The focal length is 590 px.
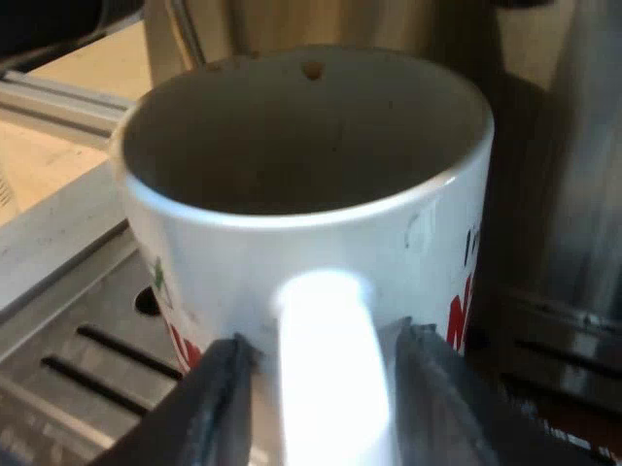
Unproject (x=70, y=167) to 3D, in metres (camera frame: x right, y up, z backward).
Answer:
(-0.175, 0.054, -0.421)

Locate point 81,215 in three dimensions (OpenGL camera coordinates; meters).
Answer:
(-0.114, 0.014, -0.285)

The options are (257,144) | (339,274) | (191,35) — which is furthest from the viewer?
(191,35)

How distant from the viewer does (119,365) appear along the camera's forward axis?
204 mm

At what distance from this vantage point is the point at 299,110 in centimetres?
18.9

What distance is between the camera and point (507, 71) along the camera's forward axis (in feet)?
0.555

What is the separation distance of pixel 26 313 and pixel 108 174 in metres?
0.103

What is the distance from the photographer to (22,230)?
0.913 feet

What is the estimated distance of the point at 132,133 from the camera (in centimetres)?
14.3

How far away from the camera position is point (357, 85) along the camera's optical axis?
0.184m

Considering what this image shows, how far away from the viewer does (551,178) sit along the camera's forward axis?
0.181 meters

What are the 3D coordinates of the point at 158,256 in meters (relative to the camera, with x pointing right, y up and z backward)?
(-0.032, -0.003, -0.118)

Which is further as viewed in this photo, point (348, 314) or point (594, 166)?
point (594, 166)

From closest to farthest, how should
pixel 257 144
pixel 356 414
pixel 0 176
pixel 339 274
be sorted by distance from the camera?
pixel 356 414 → pixel 339 274 → pixel 257 144 → pixel 0 176

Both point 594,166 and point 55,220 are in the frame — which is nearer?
point 594,166

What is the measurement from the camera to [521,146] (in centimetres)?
18.0

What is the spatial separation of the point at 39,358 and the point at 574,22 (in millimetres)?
198

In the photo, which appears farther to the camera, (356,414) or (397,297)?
(397,297)

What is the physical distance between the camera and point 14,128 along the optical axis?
0.475 m

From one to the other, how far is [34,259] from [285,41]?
14.7 cm

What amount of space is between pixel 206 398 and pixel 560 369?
0.136 metres

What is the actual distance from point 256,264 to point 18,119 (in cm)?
44.0
